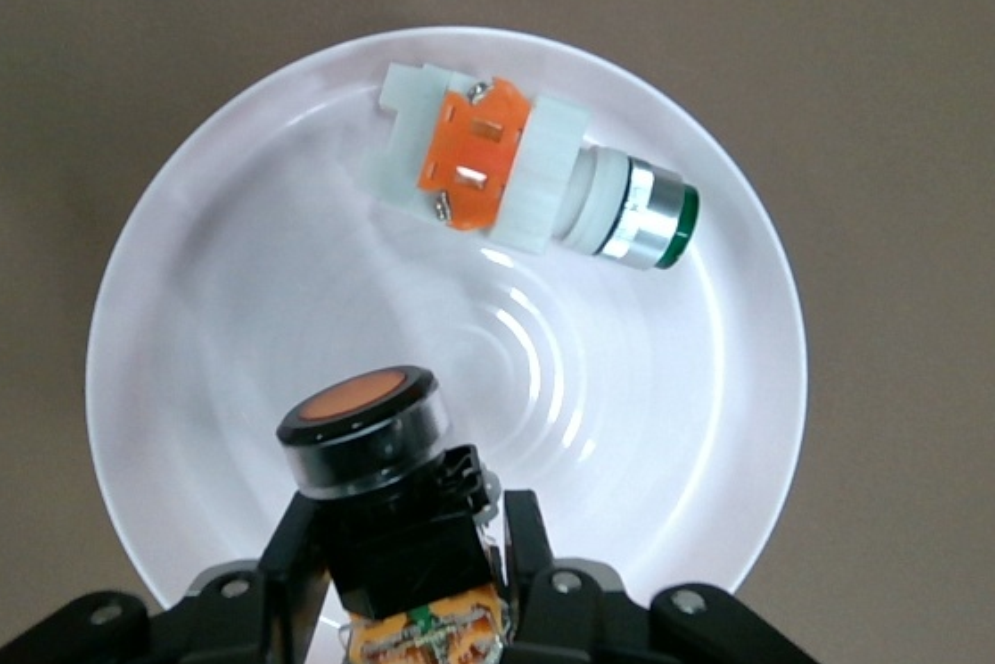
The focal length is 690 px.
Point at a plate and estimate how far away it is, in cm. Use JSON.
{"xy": [637, 395], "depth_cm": 19.2}
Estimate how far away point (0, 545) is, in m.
0.186
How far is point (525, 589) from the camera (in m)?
0.118
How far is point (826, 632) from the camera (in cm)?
20.7
